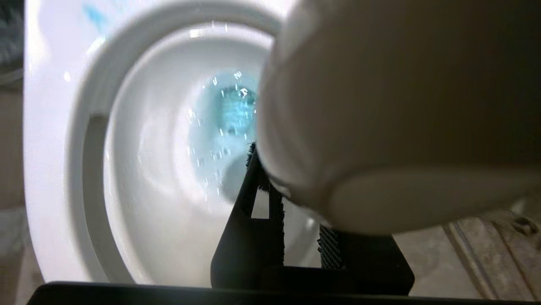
1. Are the camera and point (x=174, y=139) separated by more than 20 centimetres? Return a boolean.
True
2. Are the camera and point (x=151, y=30) separated by more than 70 centimetres? Return a boolean.
False
3. Are the camera and point (x=150, y=250) separated by more than 90 centimetres? Return a boolean.
False
4. Are the camera and point (x=74, y=15) separated by more than 20 centimetres? Return a boolean.
True
5. Are the camera and point (x=44, y=123) separated by more than 16 centimetres? Return a boolean.
True
6. Are the camera and point (x=35, y=220) separated by more than 20 centimetres? Return a boolean.
True
